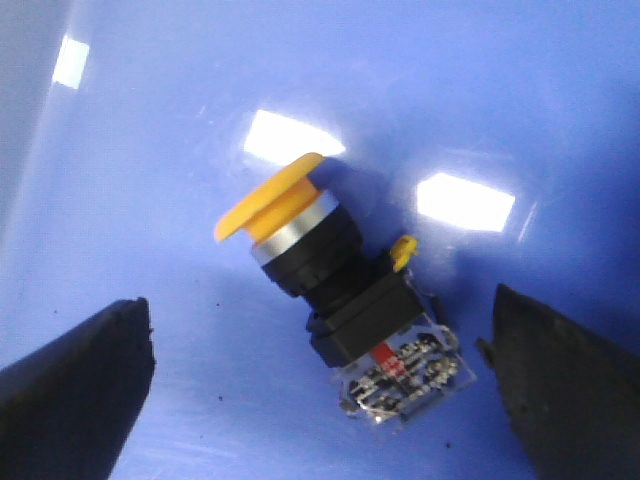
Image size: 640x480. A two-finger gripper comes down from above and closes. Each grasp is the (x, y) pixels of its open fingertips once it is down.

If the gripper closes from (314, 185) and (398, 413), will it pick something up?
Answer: No

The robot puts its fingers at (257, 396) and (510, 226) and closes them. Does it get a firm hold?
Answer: Yes

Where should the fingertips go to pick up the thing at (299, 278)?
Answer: [[285, 342], [455, 232]]

